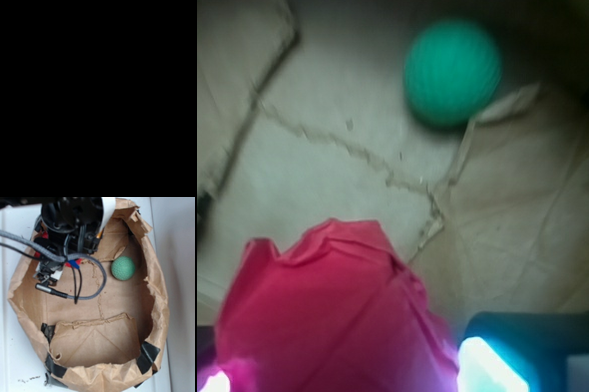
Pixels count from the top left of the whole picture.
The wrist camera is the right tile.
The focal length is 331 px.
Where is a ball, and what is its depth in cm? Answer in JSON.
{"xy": [452, 72], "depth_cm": 12.2}
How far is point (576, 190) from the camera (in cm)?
14.7
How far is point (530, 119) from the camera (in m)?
0.15
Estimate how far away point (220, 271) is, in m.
0.17
